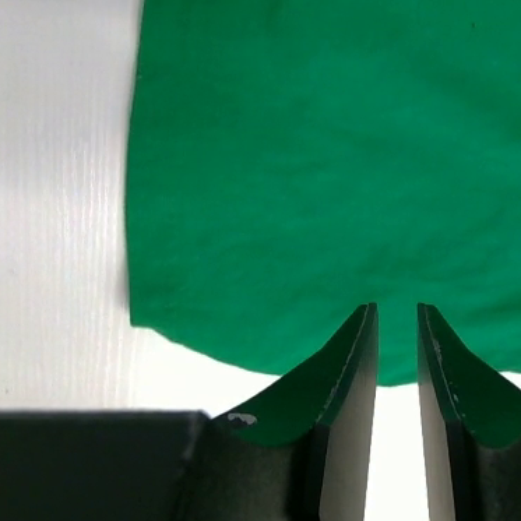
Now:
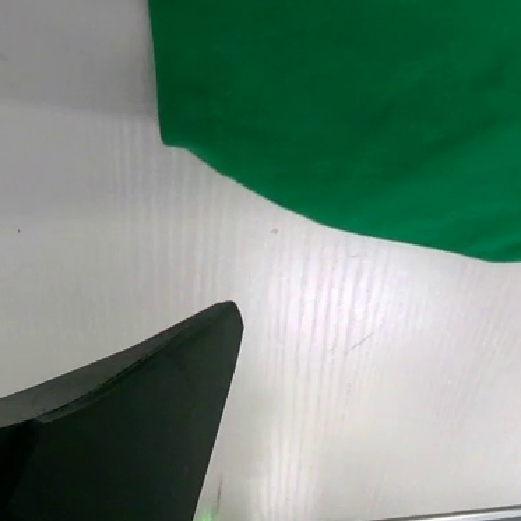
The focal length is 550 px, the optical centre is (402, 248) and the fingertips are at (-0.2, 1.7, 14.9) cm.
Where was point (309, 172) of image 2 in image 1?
[240, 338]
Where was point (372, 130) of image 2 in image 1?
[286, 306]
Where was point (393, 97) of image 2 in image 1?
[301, 284]
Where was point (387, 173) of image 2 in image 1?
[298, 334]
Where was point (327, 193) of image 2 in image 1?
[253, 350]
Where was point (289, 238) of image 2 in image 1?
[223, 381]
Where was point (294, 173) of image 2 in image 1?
[228, 339]
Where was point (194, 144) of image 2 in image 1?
[155, 324]
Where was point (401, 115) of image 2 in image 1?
[307, 295]
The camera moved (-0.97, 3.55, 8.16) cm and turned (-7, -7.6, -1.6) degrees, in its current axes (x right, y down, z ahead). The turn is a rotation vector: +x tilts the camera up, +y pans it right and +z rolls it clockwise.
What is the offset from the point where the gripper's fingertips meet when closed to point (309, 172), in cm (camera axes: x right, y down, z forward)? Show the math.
In image 1: (240, 338)
Lens distortion: small
With the camera's turn undone = (240, 338) rotated by (7, 7.6, 1.6) degrees = (317, 265)
Parallax in y = 265 − 172 = 93 px
Pixels from centre = 265 − 248 = 17 px
Depth = (focal length × move down − pixels from centre × move ahead) ÷ parallax = (550 × 3.55 − 17 × 8.16) ÷ 93 = (1952.5 − 138.72) ÷ 93 = 1813.78 ÷ 93 = 19.5 cm
Right of the camera = (x − centre x) × depth ÷ focal length = (309 − 402) × 19.5 ÷ 550 = -3.3 cm
Down from the camera = (y − centre y) × depth ÷ focal length = (172 − 248) × 19.5 ÷ 550 = -2.7 cm
From the fingertips = (right, down, depth) − fingertips = (-3.3, -2.7, 19.5) − (-0.2, 1.7, 14.9) = (-3.1, -4.4, 4.6) cm
Between the fingers? no
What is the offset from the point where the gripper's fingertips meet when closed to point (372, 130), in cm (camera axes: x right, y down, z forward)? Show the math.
In image 1: (286, 306)
Lens distortion: small
With the camera's turn undone = (286, 306) rotated by (7, 7.6, 1.6) degrees = (360, 236)
Parallax in y = 236 − 130 = 106 px
Pixels from centre = 236 − 248 = -12 px
Depth = (focal length × move down − pixels from centre × move ahead) ÷ parallax = (550 × 3.55 − (-12) × 8.16) ÷ 106 = (1952.5 − (-97.92)) ÷ 106 = 2050.42 ÷ 106 = 19.3 cm
Right of the camera = (x − centre x) × depth ÷ focal length = (372 − 402) × 19.3 ÷ 550 = -1.1 cm
Down from the camera = (y − centre y) × depth ÷ focal length = (130 − 248) × 19.3 ÷ 550 = -4.1 cm
From the fingertips = (right, down, depth) − fingertips = (-1.1, -4.1, 19.3) − (-0.2, 1.7, 14.9) = (-0.9, -5.8, 4.4) cm
Between the fingers? no
